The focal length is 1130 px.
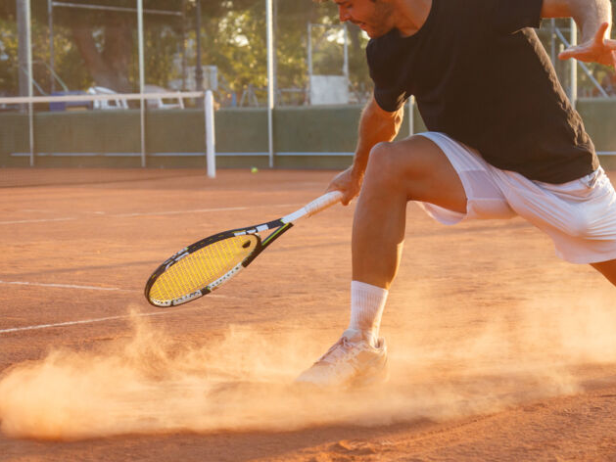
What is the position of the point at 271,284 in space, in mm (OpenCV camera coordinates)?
(-199, 295, 6306)

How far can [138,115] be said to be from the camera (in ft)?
80.3

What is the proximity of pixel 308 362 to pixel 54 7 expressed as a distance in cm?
2734

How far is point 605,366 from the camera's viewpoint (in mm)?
3855

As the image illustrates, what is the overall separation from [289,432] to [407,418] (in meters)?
0.34

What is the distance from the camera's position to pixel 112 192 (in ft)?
53.7

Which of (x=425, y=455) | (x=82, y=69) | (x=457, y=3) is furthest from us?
(x=82, y=69)

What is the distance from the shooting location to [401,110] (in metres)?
3.97

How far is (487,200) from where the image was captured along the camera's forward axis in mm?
3568

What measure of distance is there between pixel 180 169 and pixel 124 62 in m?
11.7

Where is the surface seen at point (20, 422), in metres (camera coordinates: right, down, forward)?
(-0.79, 0.53, 3.20)

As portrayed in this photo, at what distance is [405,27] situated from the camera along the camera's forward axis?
3.50 m

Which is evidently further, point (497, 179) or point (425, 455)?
point (497, 179)

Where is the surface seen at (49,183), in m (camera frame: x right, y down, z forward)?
(-4.26, -0.79, 19.16)

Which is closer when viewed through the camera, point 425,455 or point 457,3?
point 425,455

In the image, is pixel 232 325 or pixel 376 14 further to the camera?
pixel 232 325

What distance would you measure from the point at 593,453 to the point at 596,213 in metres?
0.97

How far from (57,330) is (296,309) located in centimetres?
110

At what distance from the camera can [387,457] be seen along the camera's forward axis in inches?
111

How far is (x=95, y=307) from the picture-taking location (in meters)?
5.53

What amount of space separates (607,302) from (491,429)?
2.55 m

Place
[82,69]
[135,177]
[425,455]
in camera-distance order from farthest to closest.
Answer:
[82,69]
[135,177]
[425,455]

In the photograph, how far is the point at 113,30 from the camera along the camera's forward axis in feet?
112
